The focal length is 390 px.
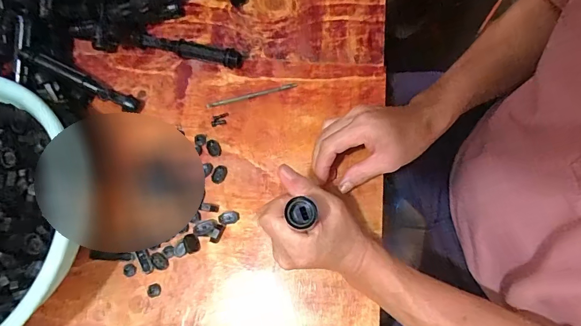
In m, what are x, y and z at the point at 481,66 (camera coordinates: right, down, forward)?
(0.206, -0.105, 0.425)

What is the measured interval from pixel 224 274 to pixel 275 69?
0.256 m

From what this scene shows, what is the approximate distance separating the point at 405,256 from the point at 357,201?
0.690 m

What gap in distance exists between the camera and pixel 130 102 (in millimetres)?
482

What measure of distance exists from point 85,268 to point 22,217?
0.087m

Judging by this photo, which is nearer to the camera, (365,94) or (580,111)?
(580,111)

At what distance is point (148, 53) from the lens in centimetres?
52.0

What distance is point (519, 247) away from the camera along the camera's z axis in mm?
363

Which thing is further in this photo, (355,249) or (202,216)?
(202,216)

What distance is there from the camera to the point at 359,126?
15.54 inches

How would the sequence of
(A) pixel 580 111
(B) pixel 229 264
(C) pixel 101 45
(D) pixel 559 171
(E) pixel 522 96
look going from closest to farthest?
(A) pixel 580 111
(D) pixel 559 171
(E) pixel 522 96
(B) pixel 229 264
(C) pixel 101 45

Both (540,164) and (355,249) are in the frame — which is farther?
(355,249)

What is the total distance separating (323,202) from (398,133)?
4.40 inches

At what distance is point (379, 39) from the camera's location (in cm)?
50.7

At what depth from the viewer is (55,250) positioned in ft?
1.273

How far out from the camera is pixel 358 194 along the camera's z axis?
461 millimetres

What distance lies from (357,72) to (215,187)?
0.227 meters

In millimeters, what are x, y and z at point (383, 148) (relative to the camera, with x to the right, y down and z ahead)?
(95, -15, 401)

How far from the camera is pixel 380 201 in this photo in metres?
0.451

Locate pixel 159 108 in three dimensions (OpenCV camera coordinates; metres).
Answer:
(-0.165, -0.068, 0.496)

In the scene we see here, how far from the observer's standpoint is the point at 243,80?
1.643 feet

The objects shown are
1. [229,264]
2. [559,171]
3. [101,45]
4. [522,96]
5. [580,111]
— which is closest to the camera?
[580,111]

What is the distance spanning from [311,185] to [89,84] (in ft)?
1.033
